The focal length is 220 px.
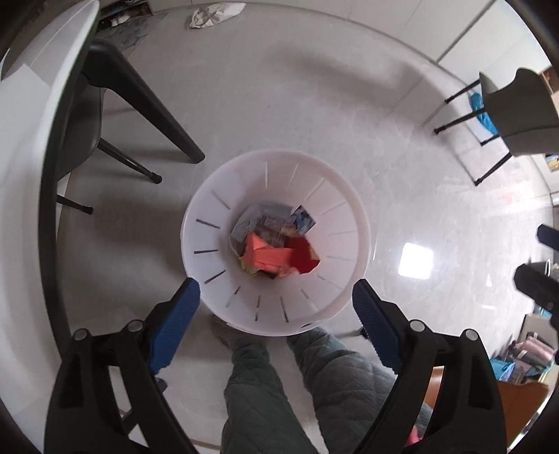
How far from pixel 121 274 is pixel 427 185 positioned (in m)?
1.478

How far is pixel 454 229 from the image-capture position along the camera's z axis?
833 millimetres

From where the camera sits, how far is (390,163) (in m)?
0.835

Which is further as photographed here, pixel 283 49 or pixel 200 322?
pixel 283 49

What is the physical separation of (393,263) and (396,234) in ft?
0.409

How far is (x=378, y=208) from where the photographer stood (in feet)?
2.668

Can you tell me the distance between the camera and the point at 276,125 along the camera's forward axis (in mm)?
822

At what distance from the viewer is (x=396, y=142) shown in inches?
33.48

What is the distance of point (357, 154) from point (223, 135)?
0.567 m

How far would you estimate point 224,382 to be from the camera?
722 mm

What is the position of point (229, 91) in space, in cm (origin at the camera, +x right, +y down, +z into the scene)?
(-20.9, -62.1, 82.4)

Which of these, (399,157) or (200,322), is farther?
(399,157)

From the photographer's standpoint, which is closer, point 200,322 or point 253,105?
point 200,322

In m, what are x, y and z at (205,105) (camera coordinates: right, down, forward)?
(-0.312, -0.545, 0.813)

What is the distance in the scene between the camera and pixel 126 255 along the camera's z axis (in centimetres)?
76.4

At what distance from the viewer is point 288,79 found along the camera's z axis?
33.22 inches

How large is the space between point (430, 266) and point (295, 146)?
32.46 inches

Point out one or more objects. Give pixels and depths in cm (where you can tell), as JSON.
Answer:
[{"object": "orange-red folded wrapper", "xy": [267, 253]}, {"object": "table", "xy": [31, 115]}, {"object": "floor", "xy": [314, 105], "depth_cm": 83.8}, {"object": "white bin", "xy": [210, 217]}]
